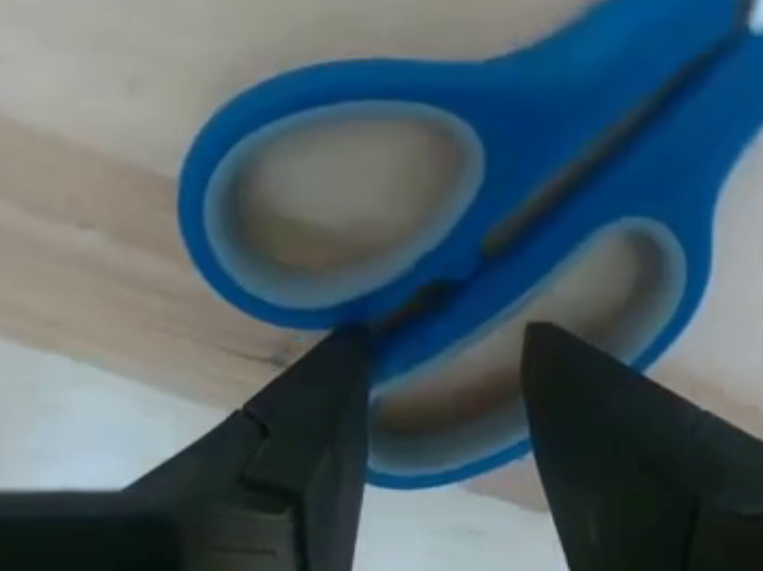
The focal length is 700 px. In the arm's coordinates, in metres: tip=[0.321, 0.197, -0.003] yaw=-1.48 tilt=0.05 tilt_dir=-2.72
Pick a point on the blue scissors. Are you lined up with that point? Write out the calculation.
Blue scissors: pixel (488, 247)
Spot straight below the gripper: (449, 348)
Error right in the picture ≈ 0.006 m
Error up in the picture ≈ 0.017 m
Picture right, in the arm's axes = (cos(yaw), sin(yaw)) = (cos(-1.48), sin(-1.48)) = (0.091, -0.996)
Picture up, in the arm's axes = (-sin(yaw), cos(yaw)) = (0.996, 0.091)
Move = error right · picture right + error up · picture up = 0.006 · (0.091, -0.996) + 0.017 · (0.996, 0.091) = (0.017, -0.004) m
Target = tip + move = (0.321, 0.197) + (0.017, -0.004) = (0.338, 0.193) m
Distance to move = √(0.017² + (-0.004)²) = 0.017 m
Lined up (within 0.02 m)? 0.017 < 0.02, so yes
